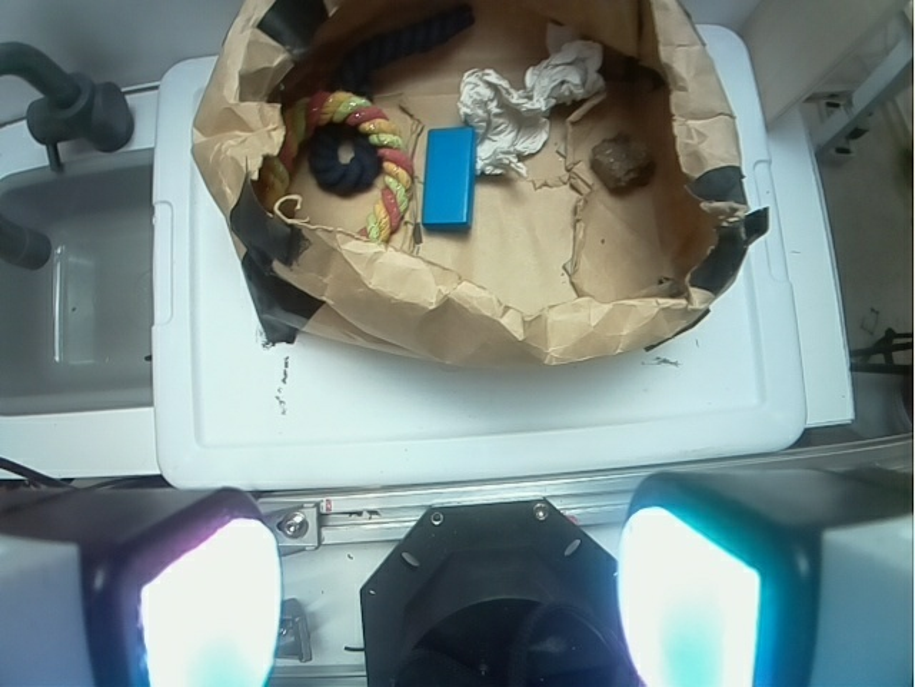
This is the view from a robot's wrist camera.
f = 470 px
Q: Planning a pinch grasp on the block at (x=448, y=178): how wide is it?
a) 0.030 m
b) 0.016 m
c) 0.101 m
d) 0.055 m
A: a
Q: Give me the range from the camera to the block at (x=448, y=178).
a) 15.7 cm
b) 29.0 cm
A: b
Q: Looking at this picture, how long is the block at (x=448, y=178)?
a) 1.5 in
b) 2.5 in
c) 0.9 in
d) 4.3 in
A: b
